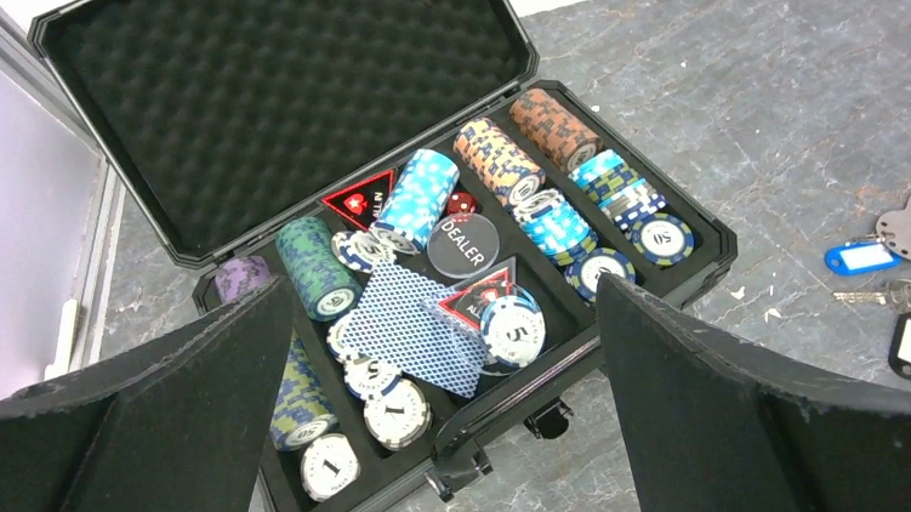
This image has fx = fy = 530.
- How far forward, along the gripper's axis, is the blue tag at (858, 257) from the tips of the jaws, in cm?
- 13.4 cm
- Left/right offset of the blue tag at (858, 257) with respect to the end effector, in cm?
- right by 29.4 cm
